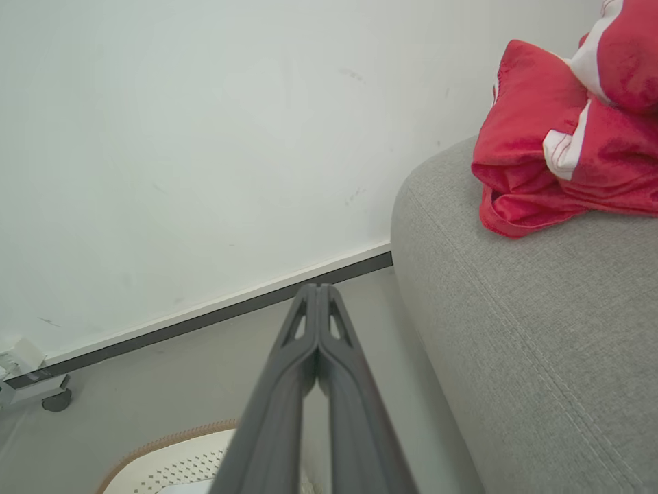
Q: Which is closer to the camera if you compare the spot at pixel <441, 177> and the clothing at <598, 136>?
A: Between the spot at pixel <441, 177> and the clothing at <598, 136>, the one closer to the camera is the clothing at <598, 136>.
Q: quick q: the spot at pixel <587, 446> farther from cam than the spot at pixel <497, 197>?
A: No
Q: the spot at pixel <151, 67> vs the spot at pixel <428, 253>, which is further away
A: Looking at the spot at pixel <151, 67> and the spot at pixel <428, 253>, the one further back is the spot at pixel <151, 67>.
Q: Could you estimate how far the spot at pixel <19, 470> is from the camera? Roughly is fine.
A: Seen from the camera, the spot at pixel <19, 470> lies at a depth of 67 centimetres.
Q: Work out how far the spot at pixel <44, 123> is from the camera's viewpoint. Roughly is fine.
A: The estimated depth of the spot at pixel <44, 123> from the camera is 59 centimetres.
